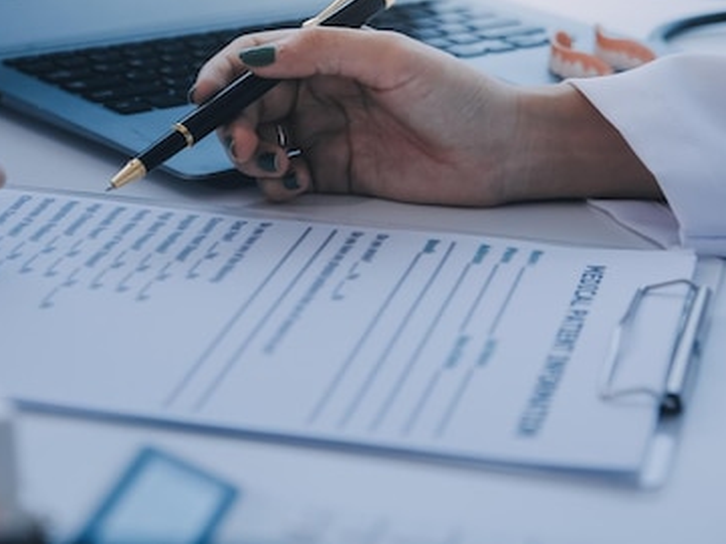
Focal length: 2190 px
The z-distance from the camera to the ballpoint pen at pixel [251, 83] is 77.0 cm.
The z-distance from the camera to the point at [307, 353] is 64.0 cm.
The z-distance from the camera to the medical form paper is 65.9 cm.
